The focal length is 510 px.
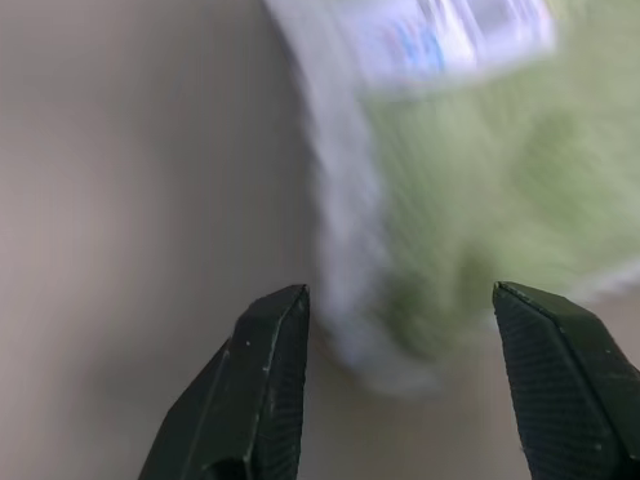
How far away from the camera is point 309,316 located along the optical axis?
98 mm

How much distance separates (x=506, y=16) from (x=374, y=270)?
0.066 m

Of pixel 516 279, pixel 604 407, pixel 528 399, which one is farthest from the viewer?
pixel 516 279

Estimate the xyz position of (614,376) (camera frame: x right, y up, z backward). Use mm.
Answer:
(39, -18, -64)

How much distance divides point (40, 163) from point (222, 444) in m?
0.063

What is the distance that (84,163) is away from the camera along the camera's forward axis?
9.5 centimetres

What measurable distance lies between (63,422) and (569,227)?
113 mm

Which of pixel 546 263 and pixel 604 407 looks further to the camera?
pixel 546 263

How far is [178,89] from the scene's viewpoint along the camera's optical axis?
0.100m

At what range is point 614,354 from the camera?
6.8 cm

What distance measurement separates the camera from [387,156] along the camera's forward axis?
0.101 meters

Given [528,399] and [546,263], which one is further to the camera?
[546,263]

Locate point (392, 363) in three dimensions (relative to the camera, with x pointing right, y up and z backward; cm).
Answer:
(1.5, -2.5, -10.1)

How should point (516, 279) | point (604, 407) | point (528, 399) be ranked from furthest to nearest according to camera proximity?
point (516, 279) → point (528, 399) → point (604, 407)

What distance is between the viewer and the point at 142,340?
0.311 feet

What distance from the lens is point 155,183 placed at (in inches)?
3.87

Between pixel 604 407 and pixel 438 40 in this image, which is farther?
pixel 438 40

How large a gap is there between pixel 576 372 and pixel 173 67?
0.288ft

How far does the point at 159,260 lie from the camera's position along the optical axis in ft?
0.319

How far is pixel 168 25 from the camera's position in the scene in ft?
0.328

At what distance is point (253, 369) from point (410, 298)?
0.042m

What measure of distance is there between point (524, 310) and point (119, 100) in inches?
3.26

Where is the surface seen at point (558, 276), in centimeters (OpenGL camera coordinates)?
(5.7, -0.9, -11.7)
